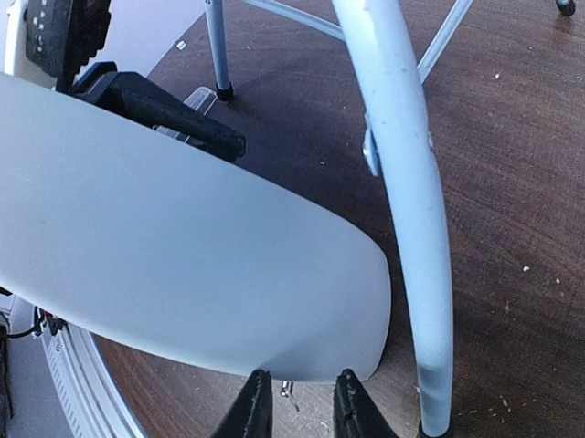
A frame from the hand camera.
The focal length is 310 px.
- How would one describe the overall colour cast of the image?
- The image has a cool, bluish cast.
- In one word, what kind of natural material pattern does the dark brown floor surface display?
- Woodgrain
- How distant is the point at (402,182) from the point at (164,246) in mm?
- 59 millimetres
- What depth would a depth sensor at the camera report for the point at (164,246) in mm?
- 74 millimetres
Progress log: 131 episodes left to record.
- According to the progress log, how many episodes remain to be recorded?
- 131 episodes
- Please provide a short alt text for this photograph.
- A smooth, pale panel with rounded corners and a tubular frame are seen above a dark floor, with black gripper fingers at the lower edge.
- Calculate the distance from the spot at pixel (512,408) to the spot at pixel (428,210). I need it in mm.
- 143 millimetres
